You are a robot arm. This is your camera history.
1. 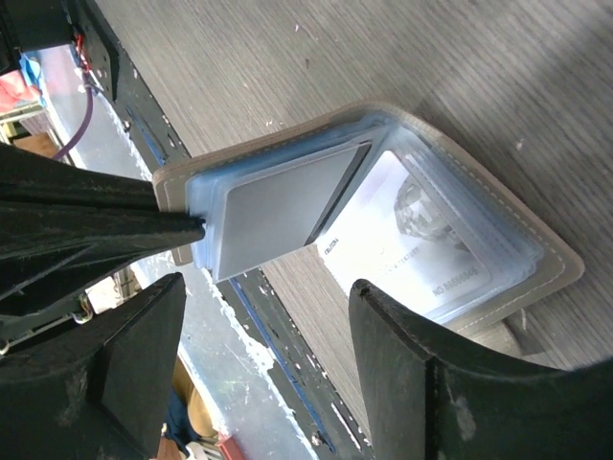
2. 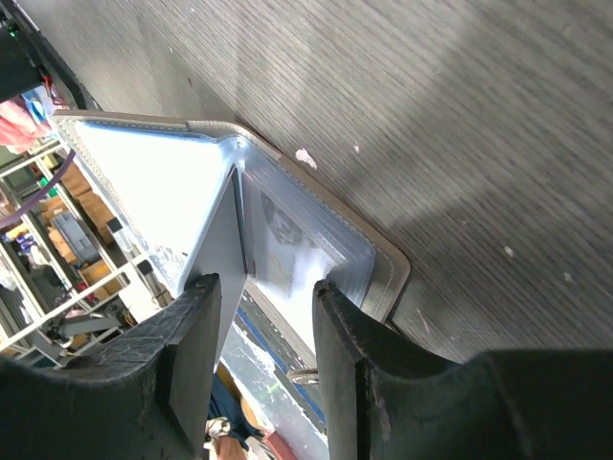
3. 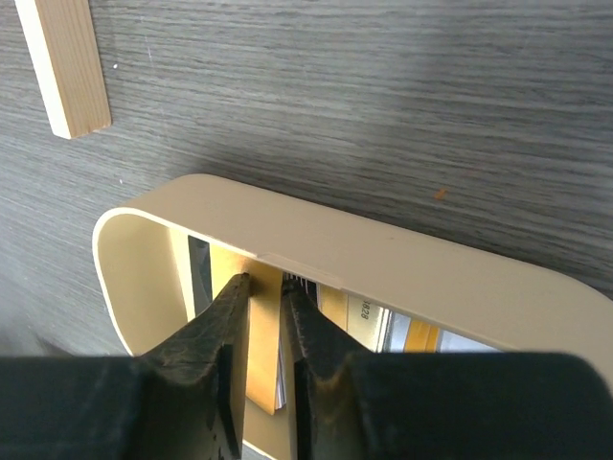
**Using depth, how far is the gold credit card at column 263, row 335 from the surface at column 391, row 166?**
approx 8 cm

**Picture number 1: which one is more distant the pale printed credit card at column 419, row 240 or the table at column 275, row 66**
The table, I'd say.

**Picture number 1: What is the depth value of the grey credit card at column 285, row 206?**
16 cm.

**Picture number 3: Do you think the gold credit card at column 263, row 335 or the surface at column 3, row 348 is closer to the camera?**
Looks like the gold credit card at column 263, row 335.

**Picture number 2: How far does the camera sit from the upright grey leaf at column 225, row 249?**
The upright grey leaf at column 225, row 249 sits about 17 cm away.

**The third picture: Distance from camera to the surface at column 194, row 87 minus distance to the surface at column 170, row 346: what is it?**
Looks like 7 cm.

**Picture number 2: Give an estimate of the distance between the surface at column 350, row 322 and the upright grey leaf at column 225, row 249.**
About 8 cm.

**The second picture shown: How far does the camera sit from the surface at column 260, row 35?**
Depth: 12 cm.

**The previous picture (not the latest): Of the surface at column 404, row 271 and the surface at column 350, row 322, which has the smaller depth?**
The surface at column 350, row 322 is nearer the lens.

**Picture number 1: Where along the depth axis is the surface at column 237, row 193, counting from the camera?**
13 cm.

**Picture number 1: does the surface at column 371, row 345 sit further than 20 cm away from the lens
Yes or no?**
No

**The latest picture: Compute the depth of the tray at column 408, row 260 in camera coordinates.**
Close to 11 cm.

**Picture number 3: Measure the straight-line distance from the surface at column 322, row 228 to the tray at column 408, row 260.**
Roughly 3 cm in a straight line.

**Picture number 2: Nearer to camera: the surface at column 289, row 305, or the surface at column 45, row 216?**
The surface at column 289, row 305.

